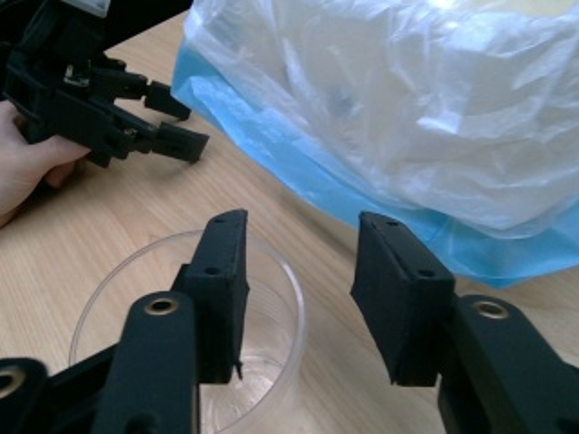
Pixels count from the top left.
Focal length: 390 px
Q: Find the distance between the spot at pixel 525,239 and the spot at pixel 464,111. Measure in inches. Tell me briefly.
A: About 2 inches, straight-line.
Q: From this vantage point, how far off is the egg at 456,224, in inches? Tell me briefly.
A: No egg in view, so I can't say.
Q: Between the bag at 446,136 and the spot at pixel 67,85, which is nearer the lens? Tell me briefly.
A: the bag at 446,136
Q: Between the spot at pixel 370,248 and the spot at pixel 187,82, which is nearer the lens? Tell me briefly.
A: The spot at pixel 370,248 sits closer.
